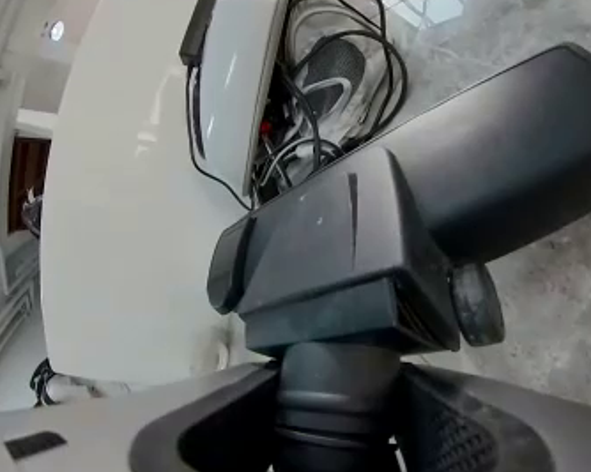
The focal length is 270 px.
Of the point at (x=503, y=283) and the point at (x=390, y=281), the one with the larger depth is the point at (x=503, y=283).
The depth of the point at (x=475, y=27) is 184 mm.
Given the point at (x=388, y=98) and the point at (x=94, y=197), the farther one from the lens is the point at (x=94, y=197).
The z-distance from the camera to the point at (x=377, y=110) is 315 mm.
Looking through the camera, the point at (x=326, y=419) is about 71 mm away.
